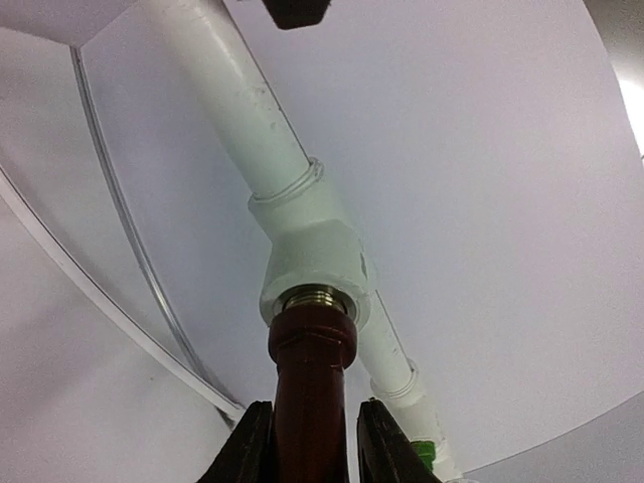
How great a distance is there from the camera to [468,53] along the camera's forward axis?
1.482 feet

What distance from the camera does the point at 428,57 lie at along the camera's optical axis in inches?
18.26

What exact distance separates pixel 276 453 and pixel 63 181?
0.540 meters

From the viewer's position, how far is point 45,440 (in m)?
0.262

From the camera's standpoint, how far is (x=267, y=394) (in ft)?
2.045

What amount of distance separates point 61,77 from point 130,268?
0.377 metres

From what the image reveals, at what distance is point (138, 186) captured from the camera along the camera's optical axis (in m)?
0.572

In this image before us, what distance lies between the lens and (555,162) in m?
0.463

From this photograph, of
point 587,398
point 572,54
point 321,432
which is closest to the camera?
point 321,432

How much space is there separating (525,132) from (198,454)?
750 mm

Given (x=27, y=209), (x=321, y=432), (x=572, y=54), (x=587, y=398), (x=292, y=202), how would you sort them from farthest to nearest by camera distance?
(x=587, y=398) > (x=572, y=54) > (x=27, y=209) > (x=292, y=202) > (x=321, y=432)

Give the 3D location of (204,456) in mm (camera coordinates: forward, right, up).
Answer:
(496, -188, -366)

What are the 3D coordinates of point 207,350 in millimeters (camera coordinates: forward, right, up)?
(619, -204, -207)

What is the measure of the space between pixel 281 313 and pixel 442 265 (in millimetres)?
471

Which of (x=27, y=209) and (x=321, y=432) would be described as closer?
(x=321, y=432)

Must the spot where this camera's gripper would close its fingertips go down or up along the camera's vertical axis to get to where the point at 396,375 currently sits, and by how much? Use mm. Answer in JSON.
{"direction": "down", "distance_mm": 22}

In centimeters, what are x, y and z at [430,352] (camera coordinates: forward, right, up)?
(55.7, 20.0, -19.1)

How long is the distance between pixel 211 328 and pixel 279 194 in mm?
549

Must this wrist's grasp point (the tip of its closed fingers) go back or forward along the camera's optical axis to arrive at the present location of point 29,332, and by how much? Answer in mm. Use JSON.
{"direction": "forward", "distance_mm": 209}

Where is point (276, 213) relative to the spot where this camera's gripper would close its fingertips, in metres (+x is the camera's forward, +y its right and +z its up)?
(0.028, -0.016, 0.061)

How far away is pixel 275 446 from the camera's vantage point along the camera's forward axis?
0.245ft

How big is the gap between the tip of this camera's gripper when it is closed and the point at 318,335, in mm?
25

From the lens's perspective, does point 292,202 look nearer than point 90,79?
Yes

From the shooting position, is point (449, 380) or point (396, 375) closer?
point (396, 375)

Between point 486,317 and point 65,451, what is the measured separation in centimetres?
64.1

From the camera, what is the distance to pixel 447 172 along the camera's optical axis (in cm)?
49.6

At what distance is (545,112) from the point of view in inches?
17.71
